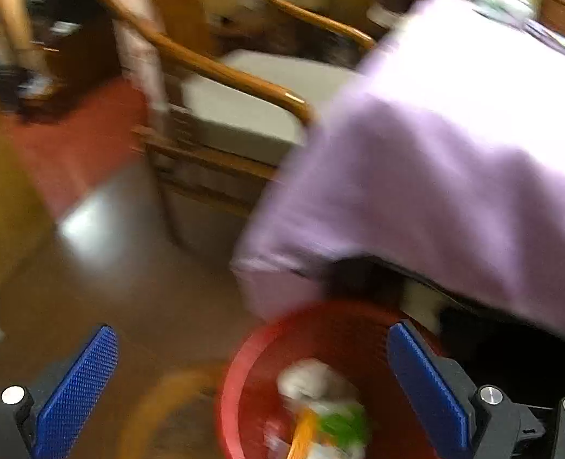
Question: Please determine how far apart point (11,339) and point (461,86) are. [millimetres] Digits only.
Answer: 1257

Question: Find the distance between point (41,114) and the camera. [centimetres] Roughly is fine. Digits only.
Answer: 228

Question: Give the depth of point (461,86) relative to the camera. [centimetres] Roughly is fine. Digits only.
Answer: 19

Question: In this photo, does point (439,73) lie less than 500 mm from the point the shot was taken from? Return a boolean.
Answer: true

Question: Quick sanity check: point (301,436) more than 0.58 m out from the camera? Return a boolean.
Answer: false

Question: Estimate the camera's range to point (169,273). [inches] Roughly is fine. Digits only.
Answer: 39

